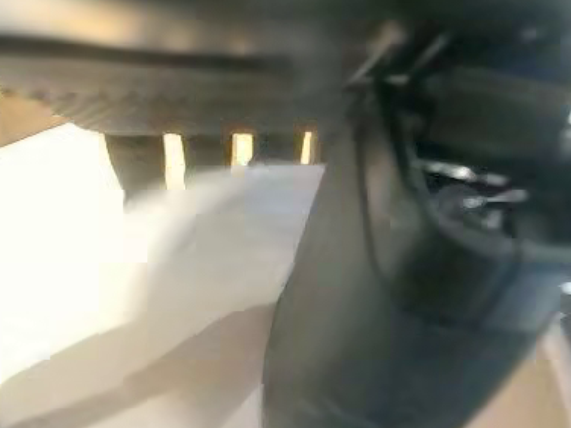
### Check if the spot at pixel (339, 23) is closer to camera than the spot at pixel (166, 125). Reply YES or NO.
YES.

### the depth at the spot at pixel (383, 5)?
About 5.2cm.

### From where this photo was taken, how far away is the spot at pixel (327, 231)?
About 6.6cm.

### depth from camera for the spot at pixel (343, 324)
About 6.3cm.

### I'm wondering how far the spot at pixel (343, 324) is from the spot at pixel (166, 125).
About 4.5cm.

